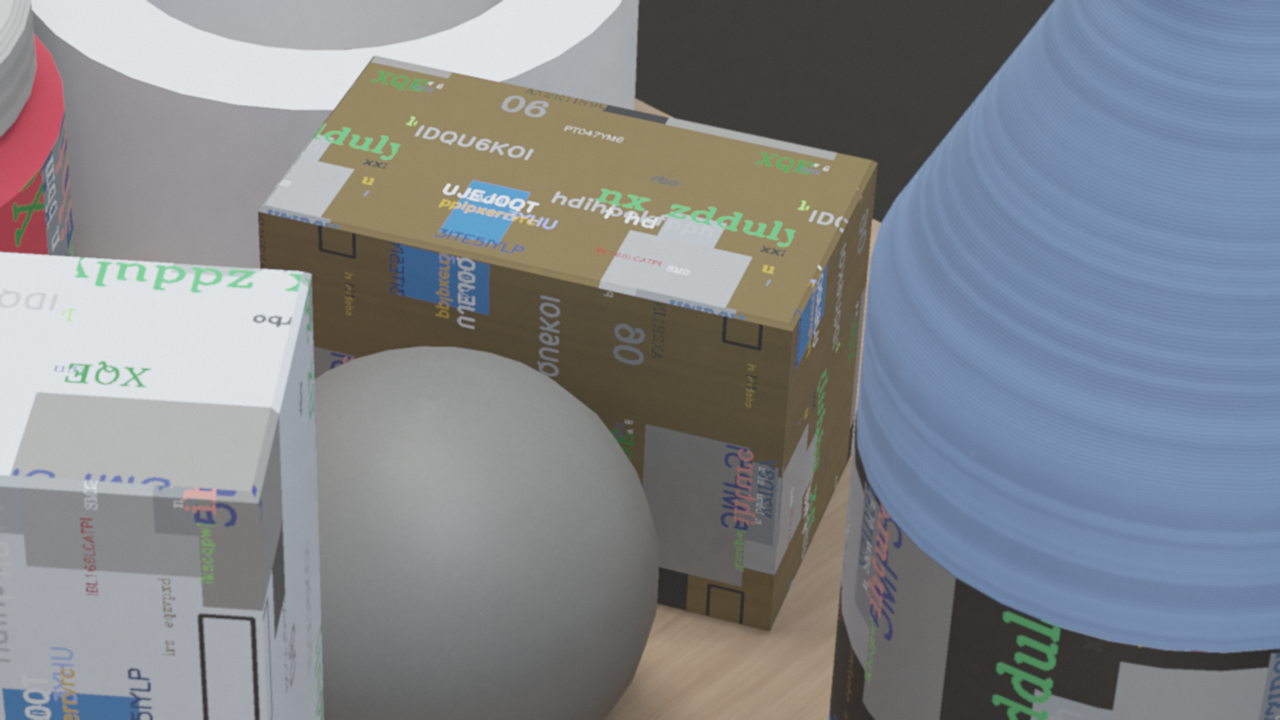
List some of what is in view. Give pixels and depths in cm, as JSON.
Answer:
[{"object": "box", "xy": [607, 292], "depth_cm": 53.6}]

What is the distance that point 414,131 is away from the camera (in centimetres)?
56.6

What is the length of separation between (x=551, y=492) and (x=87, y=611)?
14.5 centimetres

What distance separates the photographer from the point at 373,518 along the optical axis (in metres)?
0.493

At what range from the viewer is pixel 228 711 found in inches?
14.48

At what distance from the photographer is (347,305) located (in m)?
0.554

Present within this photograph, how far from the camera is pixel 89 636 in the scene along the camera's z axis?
1.190 feet

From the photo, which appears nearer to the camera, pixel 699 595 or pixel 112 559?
pixel 112 559

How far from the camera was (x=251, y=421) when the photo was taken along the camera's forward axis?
35.9 centimetres

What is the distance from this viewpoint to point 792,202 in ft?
1.818

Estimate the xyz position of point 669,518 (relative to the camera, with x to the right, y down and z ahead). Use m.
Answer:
(0.005, 0.025, 0.558)

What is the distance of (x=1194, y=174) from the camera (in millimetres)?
354

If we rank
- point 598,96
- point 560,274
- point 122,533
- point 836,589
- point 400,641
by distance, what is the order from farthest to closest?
1. point 598,96
2. point 836,589
3. point 560,274
4. point 400,641
5. point 122,533

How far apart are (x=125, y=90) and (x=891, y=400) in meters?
0.255

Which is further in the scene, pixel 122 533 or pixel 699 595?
pixel 699 595

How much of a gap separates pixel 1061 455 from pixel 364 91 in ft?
0.776

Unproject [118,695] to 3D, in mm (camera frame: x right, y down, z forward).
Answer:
(-54, 35, 367)

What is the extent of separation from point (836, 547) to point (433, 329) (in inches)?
3.16
